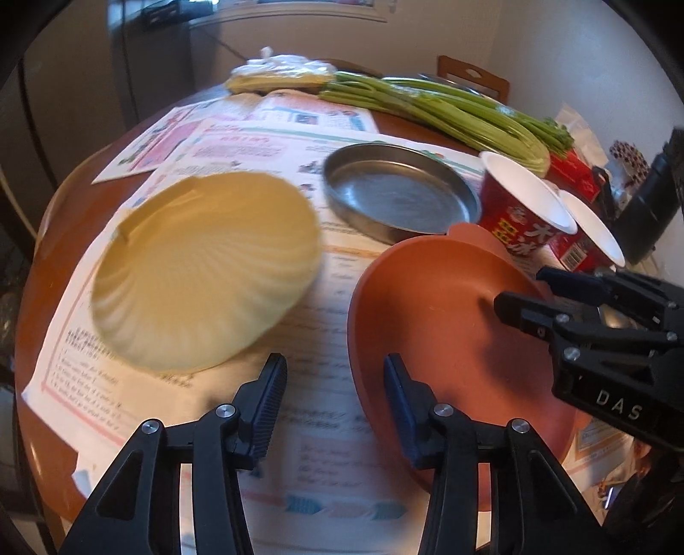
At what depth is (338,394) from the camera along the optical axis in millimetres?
124

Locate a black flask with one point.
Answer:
(654, 197)

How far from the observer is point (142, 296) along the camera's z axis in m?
0.131

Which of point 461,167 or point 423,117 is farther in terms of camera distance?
point 423,117

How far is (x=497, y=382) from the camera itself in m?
0.130

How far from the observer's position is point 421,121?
34.2 centimetres

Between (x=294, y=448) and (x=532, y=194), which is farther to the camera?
(x=532, y=194)

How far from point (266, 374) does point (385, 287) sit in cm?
7.5

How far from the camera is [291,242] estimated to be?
15.5 centimetres

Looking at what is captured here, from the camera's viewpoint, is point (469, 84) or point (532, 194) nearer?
point (532, 194)

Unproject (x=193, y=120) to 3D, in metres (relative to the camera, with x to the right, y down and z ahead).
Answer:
(-0.222, -0.266, 0.298)

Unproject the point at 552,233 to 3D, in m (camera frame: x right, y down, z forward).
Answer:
(0.170, -0.047, 0.153)

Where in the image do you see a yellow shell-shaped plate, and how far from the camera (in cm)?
(205, 269), 14.9 cm

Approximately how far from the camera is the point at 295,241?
15.5 centimetres

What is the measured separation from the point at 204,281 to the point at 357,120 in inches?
12.58

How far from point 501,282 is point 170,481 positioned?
20.1 cm

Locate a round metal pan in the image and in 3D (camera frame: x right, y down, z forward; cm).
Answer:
[398,197], at (5.3, -8.4, 21.8)

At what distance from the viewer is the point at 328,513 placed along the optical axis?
90 millimetres

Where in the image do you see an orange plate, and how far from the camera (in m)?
[436, 325], 0.147 m

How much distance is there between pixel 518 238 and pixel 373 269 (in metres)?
0.139

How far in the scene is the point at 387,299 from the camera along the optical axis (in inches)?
5.46
